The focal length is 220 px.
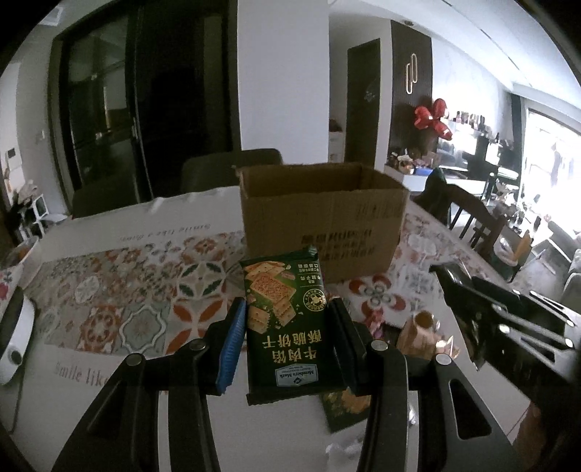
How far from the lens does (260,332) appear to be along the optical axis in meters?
0.106

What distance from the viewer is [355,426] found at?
16.7 cm

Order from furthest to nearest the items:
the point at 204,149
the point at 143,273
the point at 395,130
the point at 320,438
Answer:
the point at 395,130 → the point at 204,149 → the point at 143,273 → the point at 320,438

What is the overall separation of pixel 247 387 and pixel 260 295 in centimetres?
16.3

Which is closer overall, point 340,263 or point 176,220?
point 340,263

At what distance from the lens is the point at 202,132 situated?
53.41 inches

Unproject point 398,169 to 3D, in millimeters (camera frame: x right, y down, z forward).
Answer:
(1223, -857, 2149)

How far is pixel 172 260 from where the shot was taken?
400 mm

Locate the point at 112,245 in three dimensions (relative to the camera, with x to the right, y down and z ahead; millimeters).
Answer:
(-453, -3, 446)

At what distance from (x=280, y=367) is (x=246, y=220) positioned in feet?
0.611

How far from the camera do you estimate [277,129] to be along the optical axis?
1314 mm

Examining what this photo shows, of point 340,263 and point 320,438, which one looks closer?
point 320,438

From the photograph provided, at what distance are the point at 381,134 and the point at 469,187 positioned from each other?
1.602m

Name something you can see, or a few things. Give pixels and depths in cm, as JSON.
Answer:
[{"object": "white table", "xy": [233, 430], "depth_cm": 16.7}, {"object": "floral patterned runner", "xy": [145, 290], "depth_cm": 33.0}, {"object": "open cardboard box", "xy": [323, 221], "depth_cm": 27.3}, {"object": "green cracker pack", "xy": [285, 319], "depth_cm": 10.9}]

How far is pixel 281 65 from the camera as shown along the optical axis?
1.062 metres

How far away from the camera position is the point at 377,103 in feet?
7.564

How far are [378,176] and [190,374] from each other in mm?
386

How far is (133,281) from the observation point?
34.6 cm
